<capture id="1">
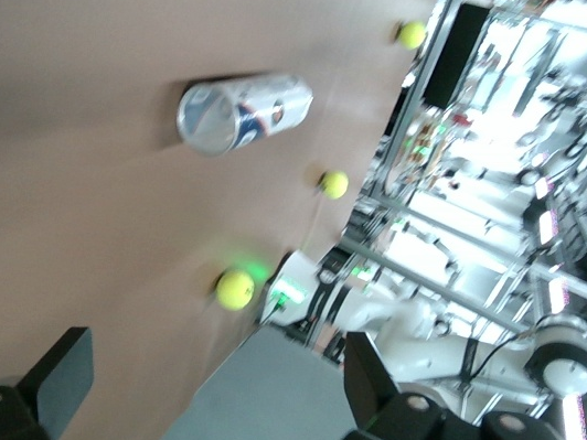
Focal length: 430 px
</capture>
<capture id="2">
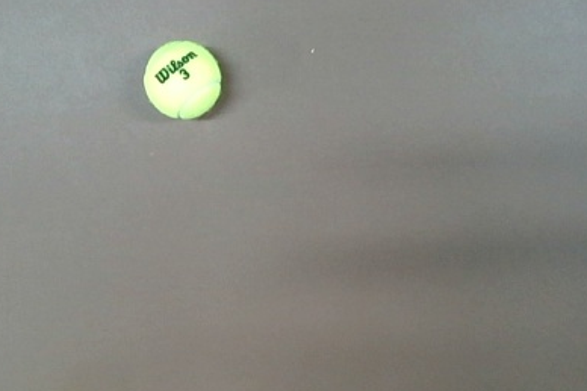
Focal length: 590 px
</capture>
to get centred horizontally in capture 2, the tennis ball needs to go right.
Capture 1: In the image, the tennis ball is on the right.
